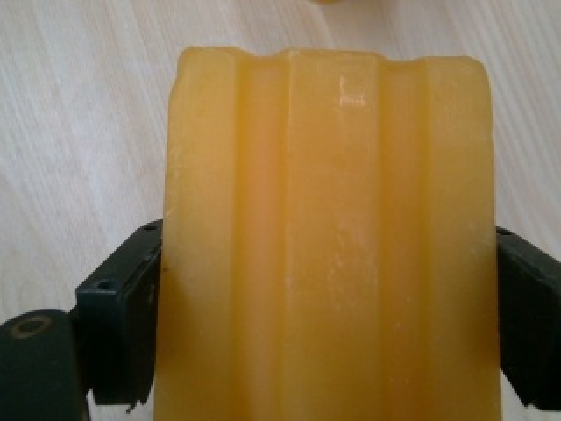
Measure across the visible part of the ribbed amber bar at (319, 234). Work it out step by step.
Actual size ≈ 6.6 cm
Opposite edges: (162, 234), (495, 234)
Apparent size = 495 − 162 = 333 px
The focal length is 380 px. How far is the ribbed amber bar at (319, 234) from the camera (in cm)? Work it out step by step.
Depth = focal length × actual size / apparent size = 380 × 6.6 / 333 = 7.5 cm
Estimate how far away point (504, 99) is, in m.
0.182
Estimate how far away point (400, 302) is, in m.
0.073
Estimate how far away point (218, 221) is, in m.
0.074
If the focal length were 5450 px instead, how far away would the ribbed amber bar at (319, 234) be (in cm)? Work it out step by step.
Depth = focal length × actual size / apparent size = 5450 × 6.6 / 333 = 108.0 cm
